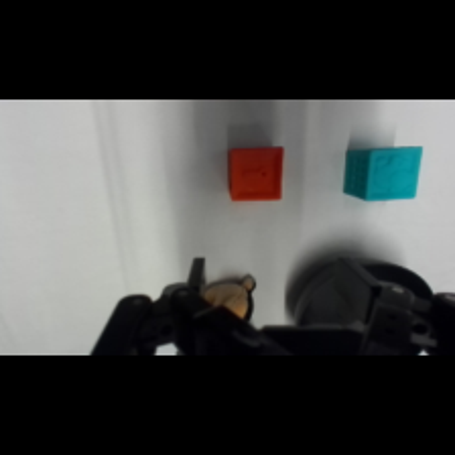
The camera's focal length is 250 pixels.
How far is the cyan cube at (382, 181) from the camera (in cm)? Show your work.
Real size ≈ 5.5 cm
Edge pixels: (382, 149), (382, 200)
Size in the image = 200 − 149 = 51 px
Depth = focal length × real size ÷ size in the image = 250 × 5.5 ÷ 51 = 27.0 cm
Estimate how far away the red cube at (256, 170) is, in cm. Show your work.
Real size ≈ 5.4 cm
Edge pixels: (256, 149), (256, 200)
Size in the image = 200 − 149 = 51 px
Depth = focal length × real size ÷ size in the image = 250 × 5.4 ÷ 51 = 26.5 cm
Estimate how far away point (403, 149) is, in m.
0.26
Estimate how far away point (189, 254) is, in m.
0.34
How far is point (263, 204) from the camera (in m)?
0.32
